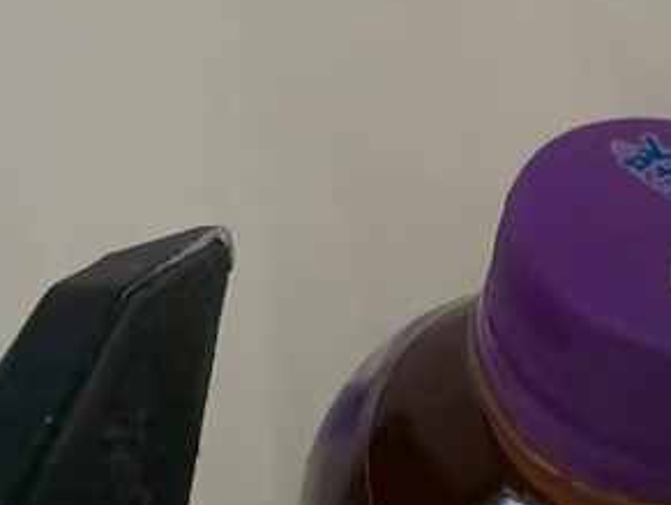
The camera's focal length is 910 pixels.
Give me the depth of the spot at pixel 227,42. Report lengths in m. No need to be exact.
About 0.37 m.
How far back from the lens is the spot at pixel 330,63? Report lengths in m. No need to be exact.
About 0.36 m.
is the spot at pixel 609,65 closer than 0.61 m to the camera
Yes.
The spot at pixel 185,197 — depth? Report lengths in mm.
About 305 mm.
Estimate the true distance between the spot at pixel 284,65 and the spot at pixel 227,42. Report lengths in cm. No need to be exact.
About 3 cm.
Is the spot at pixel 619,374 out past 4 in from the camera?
No.
